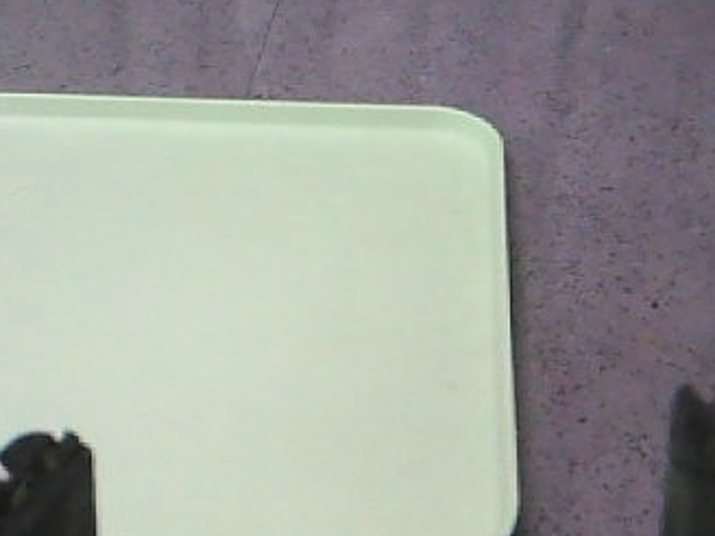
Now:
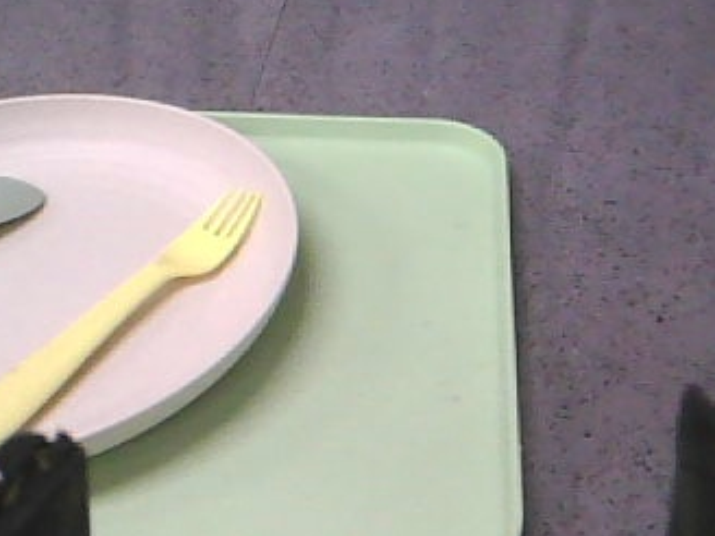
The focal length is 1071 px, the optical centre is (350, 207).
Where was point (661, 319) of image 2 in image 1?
[656, 305]
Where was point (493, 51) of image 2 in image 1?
[490, 38]
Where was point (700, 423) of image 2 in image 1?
on the gripper
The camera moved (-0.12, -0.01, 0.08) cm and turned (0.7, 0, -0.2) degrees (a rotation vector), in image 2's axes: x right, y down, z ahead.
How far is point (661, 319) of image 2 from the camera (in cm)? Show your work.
Match in image 1: (656, 305)
Lens distortion: small
Without the rotation = (656, 305) rotated by (-0.7, 0, 0.2) degrees = (656, 319)
Shift in x = 656 − 661 = -5 px, too small to triangulate
Estimated depth ≈ 41.7 cm
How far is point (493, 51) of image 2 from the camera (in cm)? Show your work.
Match in image 1: (490, 38)
Lens distortion: small
Without the rotation = (490, 38) rotated by (-0.7, 0, 0.2) degrees = (490, 52)
Shift in x = 490 − 493 = -3 px, too small to triangulate
Estimated depth ≈ 60.8 cm
